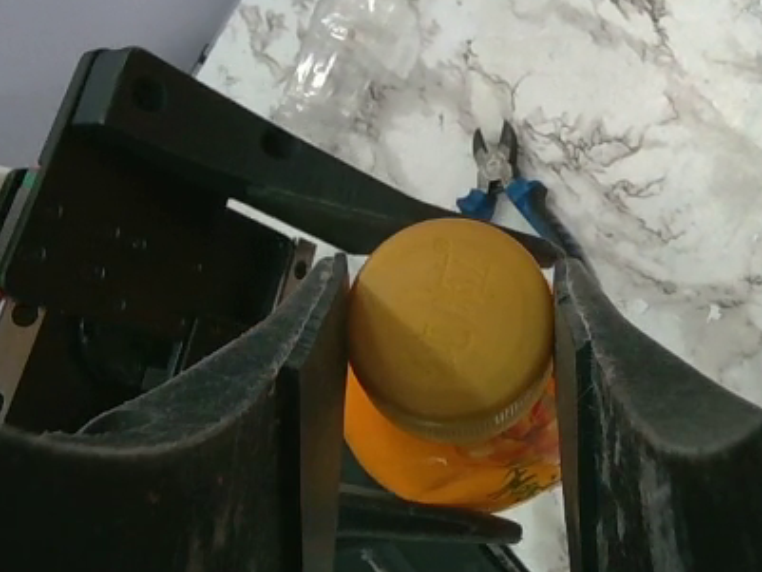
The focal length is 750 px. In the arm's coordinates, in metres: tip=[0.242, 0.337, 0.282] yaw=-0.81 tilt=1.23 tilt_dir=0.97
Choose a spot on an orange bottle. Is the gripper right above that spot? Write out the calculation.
Orange bottle: at (451, 424)
Where the gripper would land: (463, 276)
Gap right in the image ≈ 0.008 m
Gap up in the image ≈ -0.028 m
Image right, in the arm's axes = (cos(yaw), sin(yaw)) = (cos(-0.81), sin(-0.81)) = (0.689, -0.724)
Image up, in the arm's axes = (-sin(yaw), cos(yaw)) = (0.724, 0.689)
Move = gap right × image right + gap up × image up = 0.008 × (0.689, -0.724) + (-0.028) × (0.724, 0.689) = (-0.015, -0.025) m
Target = tip + move = (0.242, 0.337) + (-0.015, -0.025) = (0.227, 0.312) m
Length of the move = √((-0.015)² + (-0.025)²) = 0.029 m
Lined up (within 0.02 m)? 0.029 ≥ 0.02, so no
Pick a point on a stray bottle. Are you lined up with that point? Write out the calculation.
Stray bottle: at (361, 35)
Where the gripper would land: (463, 276)
Gap right in the image ≈ -0.262 m
Gap up in the image ≈ 0.244 m
Image right, in the arm's axes = (cos(yaw), sin(yaw)) = (cos(-0.81), sin(-0.81)) = (0.689, -0.724)
Image up, in the arm's axes = (-sin(yaw), cos(yaw)) = (0.724, 0.689)
Move = gap right × image right + gap up × image up = -0.262 × (0.689, -0.724) + 0.244 × (0.724, 0.689) = (-0.004, 0.358) m
Target = tip + move = (0.242, 0.337) + (-0.004, 0.358) = (0.238, 0.695) m
Length of the move = √((-0.004)² + 0.358²) = 0.358 m
Lined up (within 0.02 m)? 0.358 ≥ 0.02, so no
